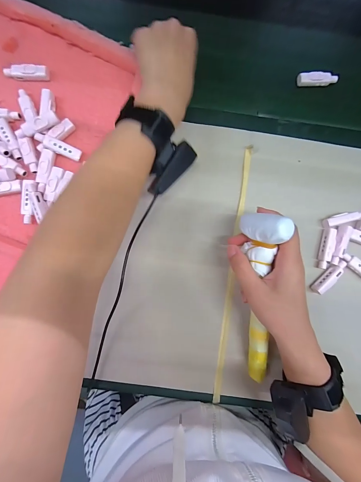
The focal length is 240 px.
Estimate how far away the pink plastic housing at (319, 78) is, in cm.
35.2
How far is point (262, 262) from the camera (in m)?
0.264
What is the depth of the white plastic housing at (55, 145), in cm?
30.5
